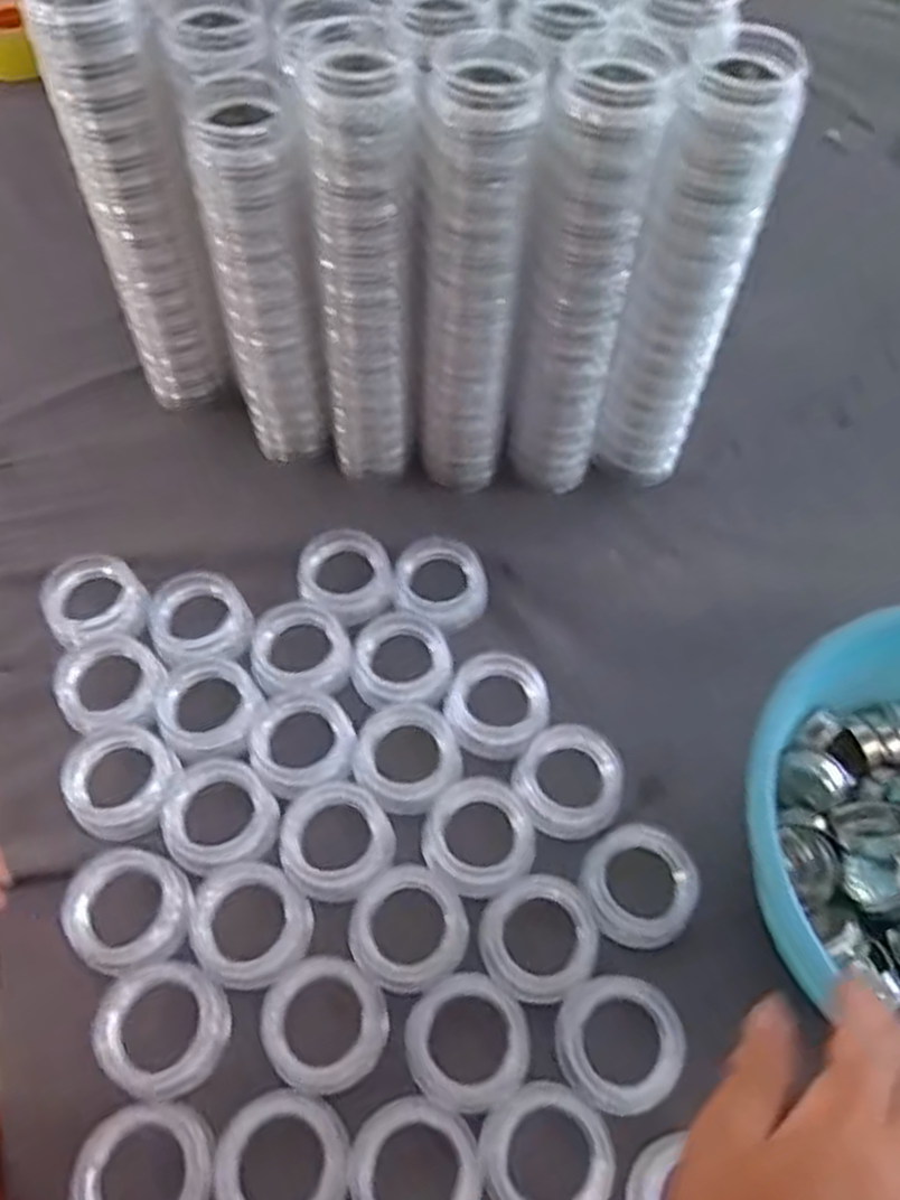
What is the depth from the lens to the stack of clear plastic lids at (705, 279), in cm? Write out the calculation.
Opposite edges: (766, 26), (617, 472)
Physical size across the view ≈ 32.2 cm
Apparent size = √((766 − 617)² + (472 − 26)²) = 470 px
Focal length ≈ 870 px
Depth = focal length × physical size / apparent size = 870 × 32.2 / 470 = 59.6 cm
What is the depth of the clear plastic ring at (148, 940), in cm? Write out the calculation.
Opposite edges: (60, 911), (190, 910)
Physical size across the view ≈ 7.5 cm
Apparent size = √((190 − 60)² + (911 − 910)²) = 130 px
Depth = focal length × physical size / apparent size = 870 × 7.5 / 130 = 50.2 cm
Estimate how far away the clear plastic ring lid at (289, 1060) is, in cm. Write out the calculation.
Opposite edges: (324, 955), (324, 1097)
Physical size across the view ≈ 7.7 cm
Apparent size = 1097 − 955 = 142 px
Depth = focal length × physical size / apparent size = 870 × 7.7 / 142 = 47.2 cm
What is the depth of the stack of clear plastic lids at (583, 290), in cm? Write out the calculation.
Opposite edges: (627, 29), (521, 478)
Physical size across the view ≈ 31.4 cm
Apparent size = √((627 − 521)² + (478 − 29)²) = 461 px
Depth = focal length × physical size / apparent size = 870 × 31.4 / 461 = 59.3 cm
